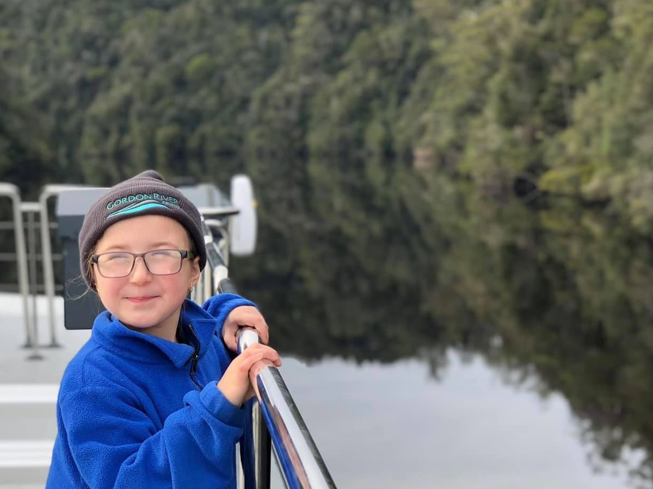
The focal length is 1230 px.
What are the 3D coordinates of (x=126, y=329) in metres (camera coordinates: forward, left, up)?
(1.53, 0.25, -0.11)

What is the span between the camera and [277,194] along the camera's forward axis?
155ft

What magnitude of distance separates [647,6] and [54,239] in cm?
2193

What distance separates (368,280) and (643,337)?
8.41 metres

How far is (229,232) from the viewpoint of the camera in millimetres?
4376

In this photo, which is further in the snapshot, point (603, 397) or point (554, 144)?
point (554, 144)

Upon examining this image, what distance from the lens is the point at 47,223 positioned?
19.6 ft

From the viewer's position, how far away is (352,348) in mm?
19424

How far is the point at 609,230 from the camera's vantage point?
93.1 feet

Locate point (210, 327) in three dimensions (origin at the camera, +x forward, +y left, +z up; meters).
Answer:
(1.79, 0.17, -0.12)

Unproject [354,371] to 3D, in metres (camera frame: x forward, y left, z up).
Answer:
(17.75, -0.40, -1.84)

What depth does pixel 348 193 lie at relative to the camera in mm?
46196

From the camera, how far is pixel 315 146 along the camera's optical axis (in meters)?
74.1

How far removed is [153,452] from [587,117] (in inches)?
1332

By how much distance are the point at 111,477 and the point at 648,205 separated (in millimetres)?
25401

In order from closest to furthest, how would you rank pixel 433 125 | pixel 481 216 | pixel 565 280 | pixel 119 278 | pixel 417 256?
pixel 119 278 < pixel 565 280 < pixel 417 256 < pixel 481 216 < pixel 433 125

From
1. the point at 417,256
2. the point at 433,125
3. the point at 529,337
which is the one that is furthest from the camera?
the point at 433,125

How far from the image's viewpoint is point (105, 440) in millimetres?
1480

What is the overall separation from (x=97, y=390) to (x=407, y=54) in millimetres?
67845

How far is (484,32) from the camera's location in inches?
1670

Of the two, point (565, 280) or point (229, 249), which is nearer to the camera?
point (229, 249)

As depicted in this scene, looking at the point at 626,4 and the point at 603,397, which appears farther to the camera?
the point at 626,4

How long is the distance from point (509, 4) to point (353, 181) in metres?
12.7
